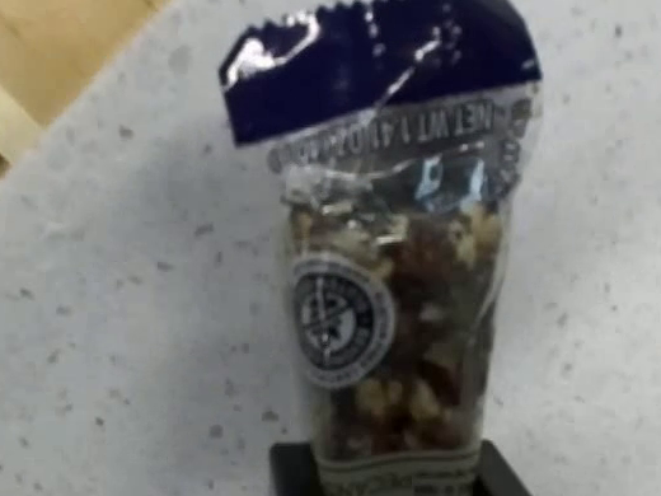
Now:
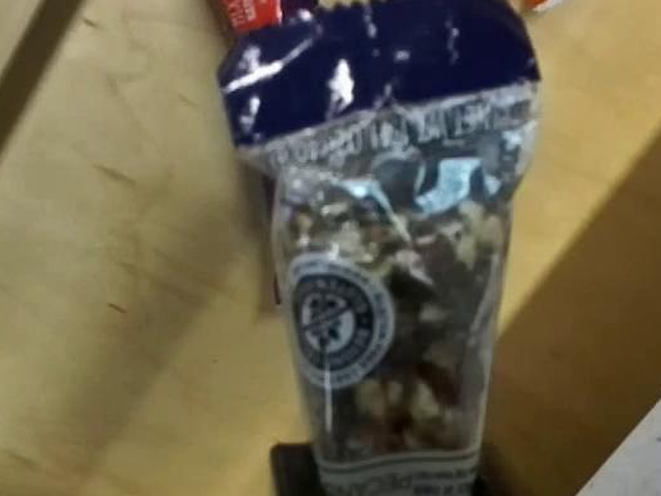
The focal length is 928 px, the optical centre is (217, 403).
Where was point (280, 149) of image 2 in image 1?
moved
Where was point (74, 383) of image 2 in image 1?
out of view
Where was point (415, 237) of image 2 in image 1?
moved
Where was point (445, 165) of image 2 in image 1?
moved
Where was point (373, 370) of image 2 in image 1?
moved
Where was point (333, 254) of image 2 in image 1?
moved
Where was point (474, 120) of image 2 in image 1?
moved
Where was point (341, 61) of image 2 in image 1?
moved
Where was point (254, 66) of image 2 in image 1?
moved
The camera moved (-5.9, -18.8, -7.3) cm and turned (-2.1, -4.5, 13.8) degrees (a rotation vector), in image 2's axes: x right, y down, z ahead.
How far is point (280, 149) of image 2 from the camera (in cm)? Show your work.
Match in image 1: it moved, so can't triangulate
Depth ≈ 12.4 cm
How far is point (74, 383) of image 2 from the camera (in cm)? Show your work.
Match in image 1: out of view, so can't triangulate
Depth ≈ 33.7 cm
